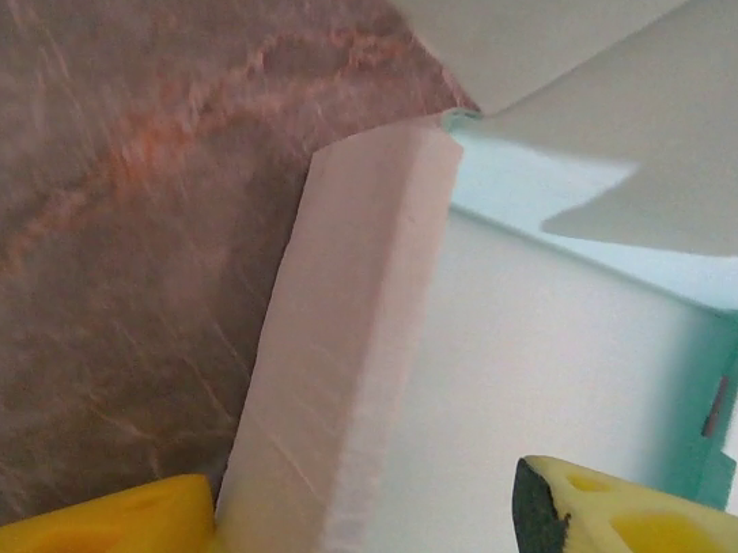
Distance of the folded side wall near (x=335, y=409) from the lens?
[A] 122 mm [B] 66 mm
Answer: [B]
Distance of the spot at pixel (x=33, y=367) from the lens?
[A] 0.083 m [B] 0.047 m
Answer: [A]
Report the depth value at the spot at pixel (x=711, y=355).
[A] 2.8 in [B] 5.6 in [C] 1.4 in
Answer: [B]
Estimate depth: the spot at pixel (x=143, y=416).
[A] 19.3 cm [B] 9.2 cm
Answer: [B]
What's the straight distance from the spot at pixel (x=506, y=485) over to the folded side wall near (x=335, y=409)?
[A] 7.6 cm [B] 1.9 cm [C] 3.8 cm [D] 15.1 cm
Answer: [A]
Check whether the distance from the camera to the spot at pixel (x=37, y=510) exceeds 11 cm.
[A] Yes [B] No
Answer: [B]
